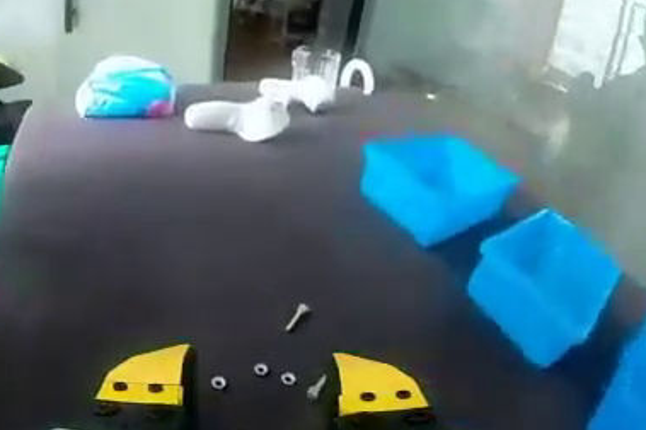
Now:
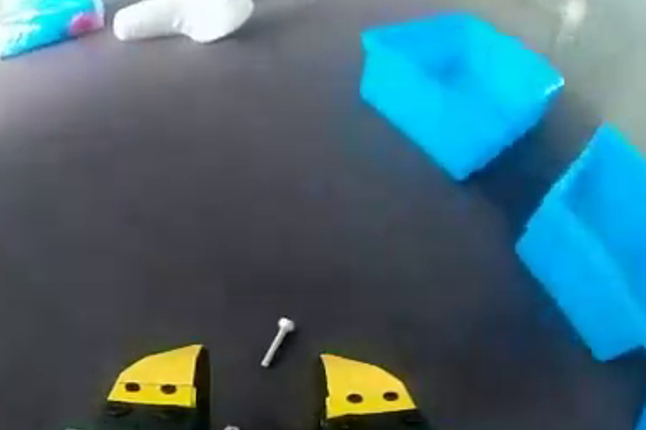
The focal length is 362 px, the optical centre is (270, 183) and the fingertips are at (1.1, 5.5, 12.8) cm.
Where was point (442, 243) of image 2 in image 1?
[410, 283]
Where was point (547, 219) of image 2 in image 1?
[486, 263]
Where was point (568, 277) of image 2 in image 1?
[508, 307]
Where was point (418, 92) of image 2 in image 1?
[403, 187]
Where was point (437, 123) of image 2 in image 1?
[414, 209]
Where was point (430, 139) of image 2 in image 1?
[407, 219]
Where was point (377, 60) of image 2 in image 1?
[374, 164]
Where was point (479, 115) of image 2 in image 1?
[448, 204]
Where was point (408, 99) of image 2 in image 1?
[394, 192]
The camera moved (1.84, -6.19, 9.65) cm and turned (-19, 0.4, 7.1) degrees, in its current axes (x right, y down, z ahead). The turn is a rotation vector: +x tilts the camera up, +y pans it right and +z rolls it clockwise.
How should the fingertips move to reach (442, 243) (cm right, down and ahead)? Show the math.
In image 1: (410, 283)
Lens distortion: large, but it mostly cancels out here
Without the rotation = (410, 283) rotated by (19, -0.4, -7.1) degrees = (407, 143)
Parallax in y = 143 - 243 = -100 px
Pixels from centre = 143 - 183 = -40 px
Depth = (focal length * move down - pixels from centre * move ahead) / parallax = (362 * (-6.19) - (-40) * 9.65) / (-100) = (-2240.78 - (-386)) / (-100) = -1854.78 / (-100) = 18.5 cm
Right of the camera ~ 9.7 cm
Down from the camera ~ 3.4 cm
From the fingertips = (right, down, depth) - fingertips = (9.7, 3.4, 18.5) - (1.1, 5.5, 12.8) = (8.6, -2.1, 5.7) cm
Is that point where the fingertips would close? no
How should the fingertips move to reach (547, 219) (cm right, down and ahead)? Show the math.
In image 1: (486, 263)
Lens distortion: large, but it mostly cancels out here
Without the rotation = (486, 263) rotated by (19, -0.4, -7.1) degrees = (482, 115)
Parallax in y = 115 - 219 = -104 px
Pixels from centre = 115 - 183 = -68 px
Depth = (focal length * move down - pixels from centre * move ahead) / parallax = (362 * (-6.19) - (-68) * 9.65) / (-104) = (-2240.78 - (-656.2)) / (-104) = -1584.58 / (-104) = 15.2 cm
Right of the camera ~ 15.0 cm
Down from the camera ~ 2.0 cm
From the fingertips = (right, down, depth) - fingertips = (15.0, 2.0, 15.2) - (1.1, 5.5, 12.8) = (13.9, -3.5, 2.4) cm
Is that point where the fingertips would close? no
